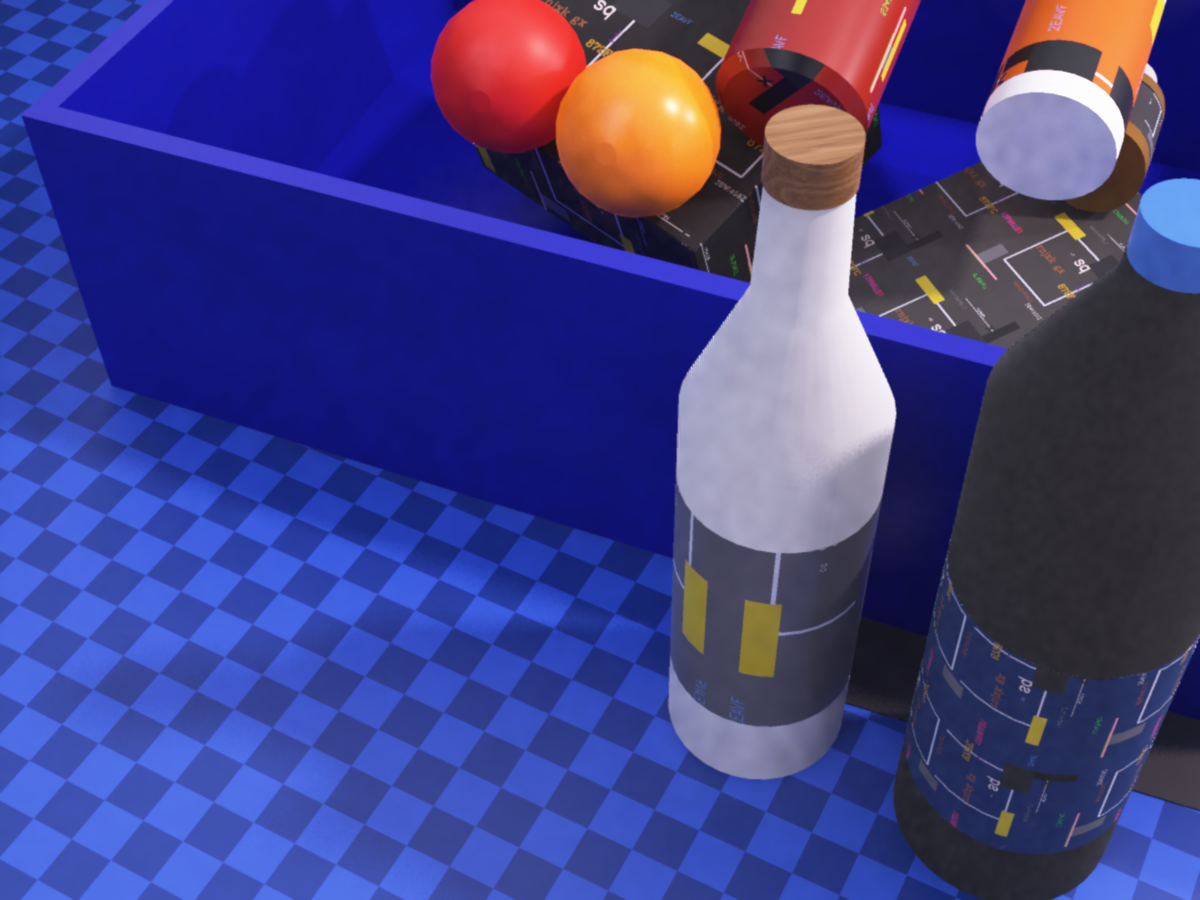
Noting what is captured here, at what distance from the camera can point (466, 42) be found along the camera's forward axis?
0.757 m

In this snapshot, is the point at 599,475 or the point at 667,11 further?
the point at 667,11

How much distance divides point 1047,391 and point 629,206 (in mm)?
315

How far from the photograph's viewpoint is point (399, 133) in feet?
3.213

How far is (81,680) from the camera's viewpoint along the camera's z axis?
0.710m

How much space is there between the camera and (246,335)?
76.0cm

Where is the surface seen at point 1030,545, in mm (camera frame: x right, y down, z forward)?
(132, 29, 488)

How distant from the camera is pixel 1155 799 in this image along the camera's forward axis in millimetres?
662

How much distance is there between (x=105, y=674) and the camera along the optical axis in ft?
2.335

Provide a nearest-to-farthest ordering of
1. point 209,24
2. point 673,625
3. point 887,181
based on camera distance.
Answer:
1. point 673,625
2. point 209,24
3. point 887,181

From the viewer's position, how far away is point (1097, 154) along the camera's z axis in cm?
71.7

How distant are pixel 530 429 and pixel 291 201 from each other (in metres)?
0.146

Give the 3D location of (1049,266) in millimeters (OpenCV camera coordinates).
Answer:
(222, -91, 786)

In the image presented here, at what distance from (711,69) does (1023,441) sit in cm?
39.6

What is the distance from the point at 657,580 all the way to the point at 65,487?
0.977 feet

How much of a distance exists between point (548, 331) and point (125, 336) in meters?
0.249

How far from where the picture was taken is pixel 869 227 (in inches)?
32.93

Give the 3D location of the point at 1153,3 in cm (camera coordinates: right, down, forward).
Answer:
(26.2, -21.1, 75.4)

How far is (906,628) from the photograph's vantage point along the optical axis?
2.365 ft

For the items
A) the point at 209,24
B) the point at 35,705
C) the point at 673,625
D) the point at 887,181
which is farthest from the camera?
the point at 887,181

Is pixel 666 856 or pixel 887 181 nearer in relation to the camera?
pixel 666 856

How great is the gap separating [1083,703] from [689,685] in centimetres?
17.3
